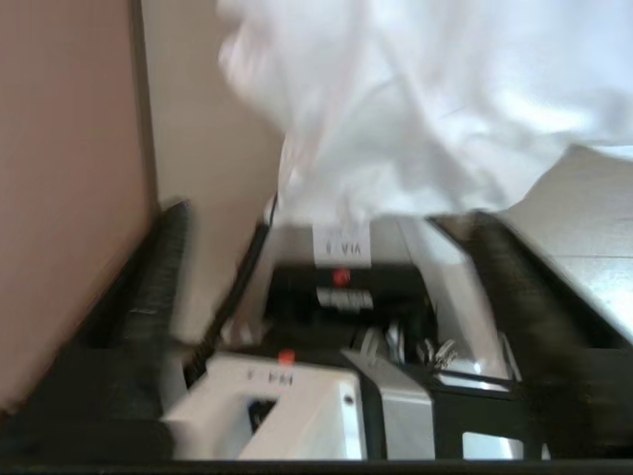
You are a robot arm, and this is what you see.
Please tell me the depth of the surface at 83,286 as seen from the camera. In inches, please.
~36.0 inches
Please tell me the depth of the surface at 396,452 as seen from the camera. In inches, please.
~17.5 inches
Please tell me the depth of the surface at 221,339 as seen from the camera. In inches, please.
~21.3 inches
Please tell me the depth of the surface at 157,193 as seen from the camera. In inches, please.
~43.5 inches
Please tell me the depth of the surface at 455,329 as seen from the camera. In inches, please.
~26.1 inches
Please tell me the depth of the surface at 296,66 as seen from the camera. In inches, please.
~16.5 inches
